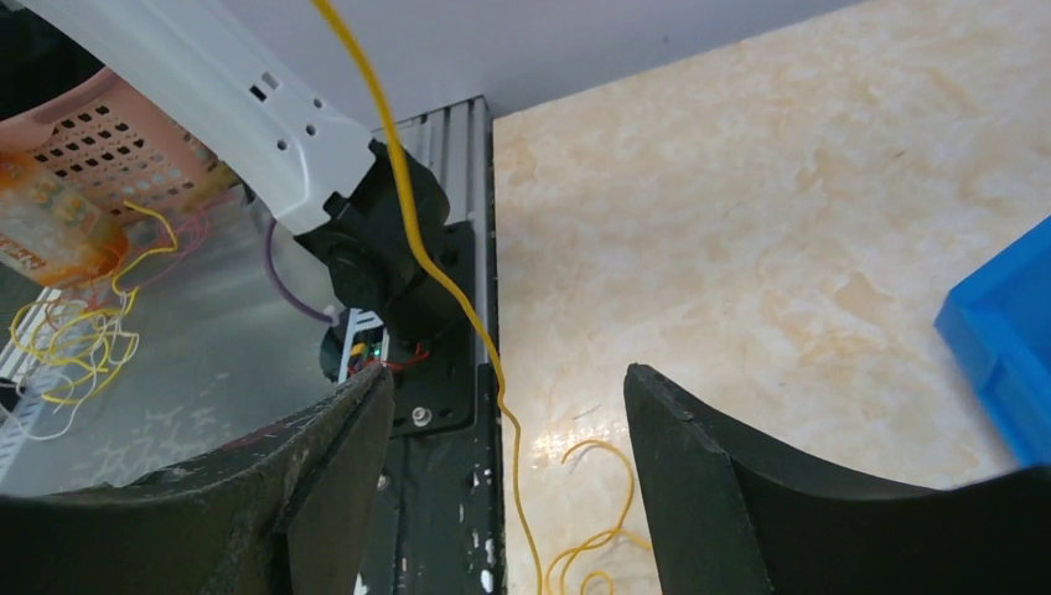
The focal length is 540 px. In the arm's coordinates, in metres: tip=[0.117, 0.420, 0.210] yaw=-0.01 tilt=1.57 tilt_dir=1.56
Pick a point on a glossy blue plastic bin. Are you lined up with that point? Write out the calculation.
Glossy blue plastic bin: pixel (994, 316)
Going straight down, the gripper lands at: (615, 560)
Gap right in the picture ≈ 0.199 m
Gap up in the picture ≈ 0.074 m
Picture right, in the arm's axes = (cos(yaw), sin(yaw)) = (cos(-0.01), sin(-0.01)) = (1.000, -0.010)
Picture up, in the arm's axes = (-sin(yaw), cos(yaw)) = (0.010, 1.000)
Move = gap right × picture right + gap up × picture up = 0.199 × (1.000, -0.010) + 0.074 × (0.010, 1.000) = (0.200, 0.072) m
Target = tip + move = (0.117, 0.420) + (0.200, 0.072) = (0.317, 0.492) m
Distance to move = √(0.200² + 0.072²) = 0.213 m
Lined up (within 0.02 m)? 0.213 ≥ 0.02, so no
